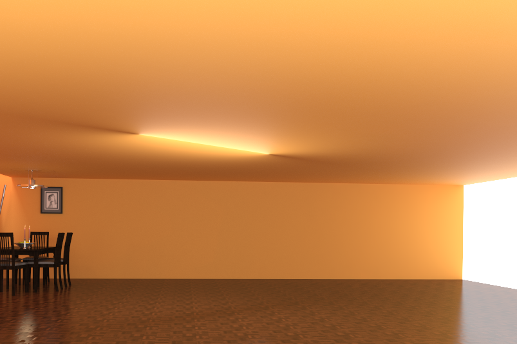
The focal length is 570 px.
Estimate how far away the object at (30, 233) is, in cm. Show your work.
Edges: (30, 225), (30, 246)
True size ≈ 30.7 cm
Apparent size = 246 − 225 = 21 px
Depth = focal length × true size ÷ apparent size = 570 × 30.7 ÷ 21 = 833.3 cm
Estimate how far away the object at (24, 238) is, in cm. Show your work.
Edges: (25, 225), (24, 248)
True size ≈ 32.4 cm
Apparent size = √((25 − 24)² + (248 − 225)²) = 23 px
Depth = focal length × true size ÷ apparent size = 570 × 32.4 ÷ 23 = 803.0 cm
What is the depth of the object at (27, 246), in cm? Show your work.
Edges: (14, 244), (34, 245)
True size ≈ 27.8 cm
Apparent size = √((34 − 14)² + (245 − 244)²) = 20 px
Depth = focal length × true size ÷ apparent size = 570 × 27.8 ÷ 20 = 792.3 cm
